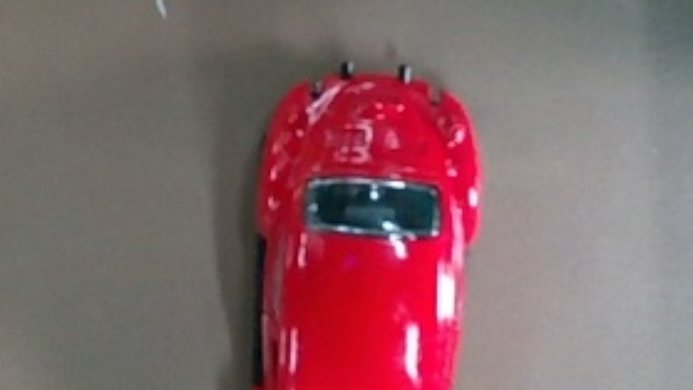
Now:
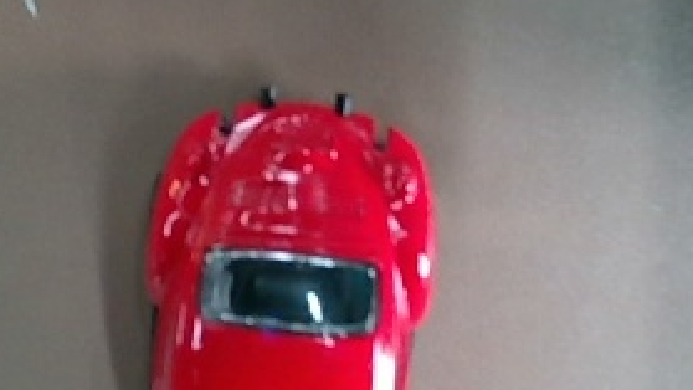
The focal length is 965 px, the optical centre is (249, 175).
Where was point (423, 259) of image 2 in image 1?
[472, 191]
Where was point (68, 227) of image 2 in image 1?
[187, 185]
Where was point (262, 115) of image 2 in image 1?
[342, 83]
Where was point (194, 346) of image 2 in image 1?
[298, 257]
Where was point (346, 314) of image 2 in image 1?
[415, 221]
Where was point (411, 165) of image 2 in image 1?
[459, 116]
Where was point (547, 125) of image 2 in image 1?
[563, 87]
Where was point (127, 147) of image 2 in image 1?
[234, 118]
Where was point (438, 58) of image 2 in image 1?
[475, 37]
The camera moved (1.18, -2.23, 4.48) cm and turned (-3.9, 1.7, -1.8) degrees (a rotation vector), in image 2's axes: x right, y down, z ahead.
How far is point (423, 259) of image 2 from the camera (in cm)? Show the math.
In image 1: (472, 191)
Lens distortion: small
Corrected for the turn = (472, 191) rotated by (3.9, -1.7, 1.8) degrees = (443, 132)
Parallax in y = 132 - 259 = -127 px
Pixels from centre = 132 - 175 = -43 px
Depth = (focal length * move down - pixels from centre * move ahead) / parallax = (965 * (-2.23) - (-43) * 4.48) / (-127) = (-2151.95 - (-192.64)) / (-127) = -1959.31 / (-127) = 15.4 cm
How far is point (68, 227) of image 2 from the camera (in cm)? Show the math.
In image 1: (187, 185)
Lens distortion: small
Corrected for the turn = (187, 185) rotated by (3.9, -1.7, 1.8) degrees = (159, 117)
Parallax in y = 117 - 227 = -110 px
Pixels from centre = 117 - 175 = -58 px
Depth = (focal length * move down - pixels from centre * move ahead) / parallax = (965 * (-2.23) - (-58) * 4.48) / (-110) = (-2151.95 - (-259.84)) / (-110) = -1892.11 / (-110) = 17.2 cm
